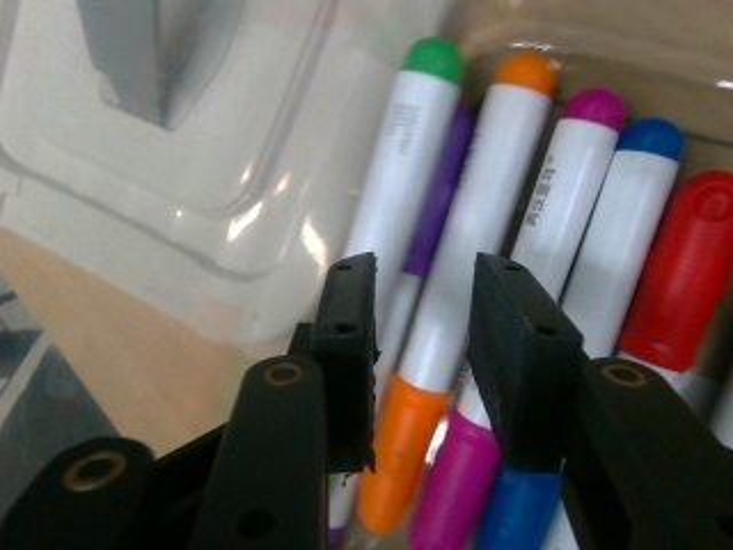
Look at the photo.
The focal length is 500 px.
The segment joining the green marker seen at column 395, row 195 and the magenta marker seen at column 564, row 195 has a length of 4.2 centimetres.
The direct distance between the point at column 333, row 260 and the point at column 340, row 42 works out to 6.5 centimetres.
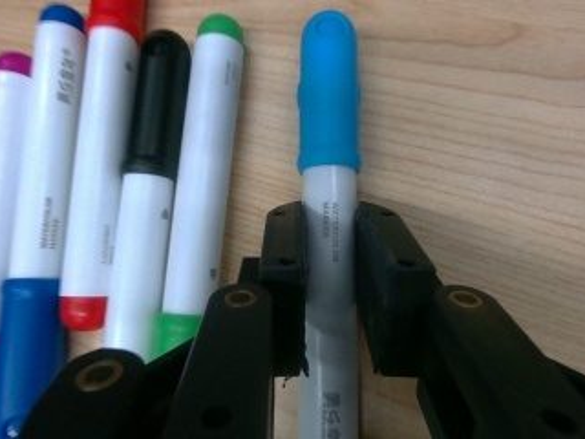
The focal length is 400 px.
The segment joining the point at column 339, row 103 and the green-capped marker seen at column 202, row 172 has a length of 4.3 centimetres.
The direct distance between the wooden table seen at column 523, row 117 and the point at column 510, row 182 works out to 2.0 centimetres.
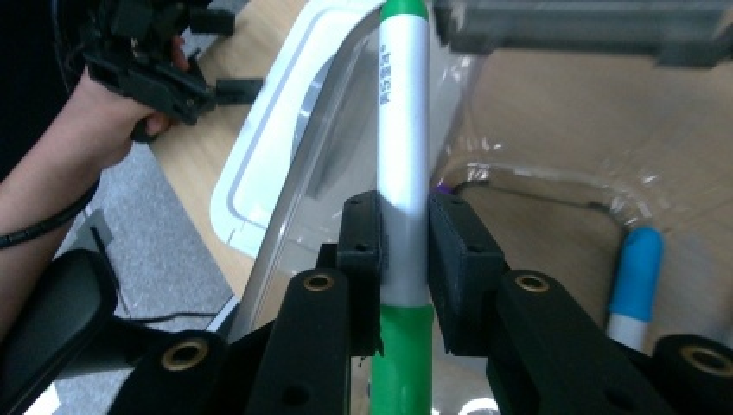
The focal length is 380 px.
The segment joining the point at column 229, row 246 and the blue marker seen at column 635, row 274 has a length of 27.2 centimetres.
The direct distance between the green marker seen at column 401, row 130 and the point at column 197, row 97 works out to 24.0 centimetres.
